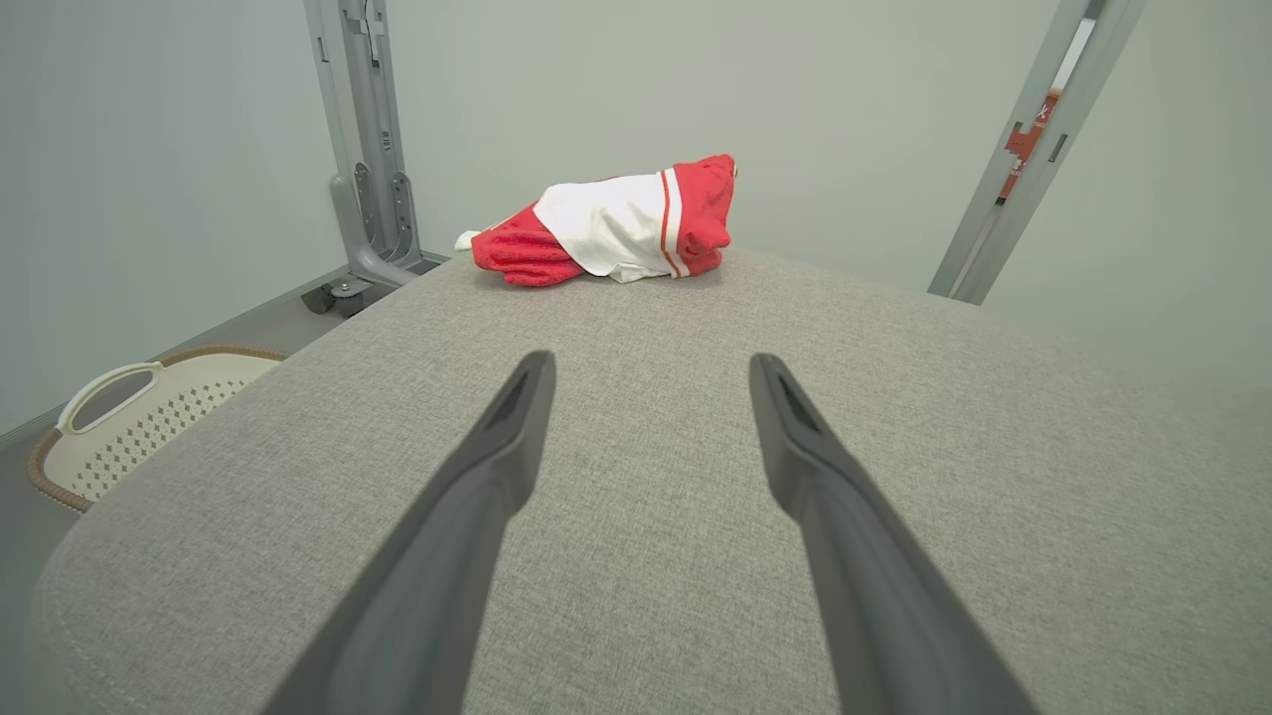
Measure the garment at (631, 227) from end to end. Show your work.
Actual size ≈ 21.2 cm
Endpoints: (474, 256), (727, 211)
Apparent size = √((727 - 474)² + (256 - 211)²) = 257 px
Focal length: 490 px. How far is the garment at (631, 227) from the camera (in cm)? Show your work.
Distance from the camera = focal length · actual size / apparent size = 490 · 21.2 / 257 = 40.4 cm
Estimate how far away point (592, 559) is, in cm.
20.3
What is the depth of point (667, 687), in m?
0.17
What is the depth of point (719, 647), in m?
0.18
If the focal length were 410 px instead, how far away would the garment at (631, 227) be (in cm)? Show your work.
Distance from the camera = focal length · actual size / apparent size = 410 · 21.2 / 257 = 33.8 cm
